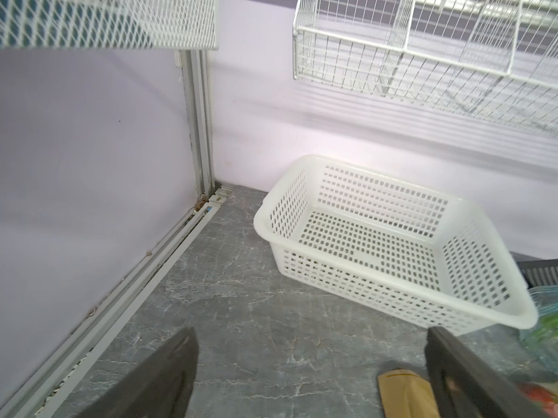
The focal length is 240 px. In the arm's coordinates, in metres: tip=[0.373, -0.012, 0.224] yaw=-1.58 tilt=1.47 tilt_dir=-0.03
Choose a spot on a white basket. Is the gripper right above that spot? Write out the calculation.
White basket: pixel (381, 240)
Going straight down, the gripper lands: below the image
Error right in the image: about 0.189 m
Error up in the image: about 0.322 m
Image right, in the arm's axes = (cos(yaw), sin(yaw)) = (cos(-1.58), sin(-1.58)) = (-0.009, -1.000)
Image up, in the arm's axes = (-sin(yaw), cos(yaw)) = (1.000, -0.009)
Move = error right * image right + error up * image up = 0.189 * (-0.009, -1.000) + 0.322 * (1.000, -0.009) = (0.320, -0.192) m
New position = tip + move = (0.373, -0.012) + (0.320, -0.192) = (0.693, -0.204) m
Length of the move = sqrt(0.320^2 + (-0.192)^2) = 0.373 m
Lined up (within 0.02 m)? 0.373 >= 0.02, so no
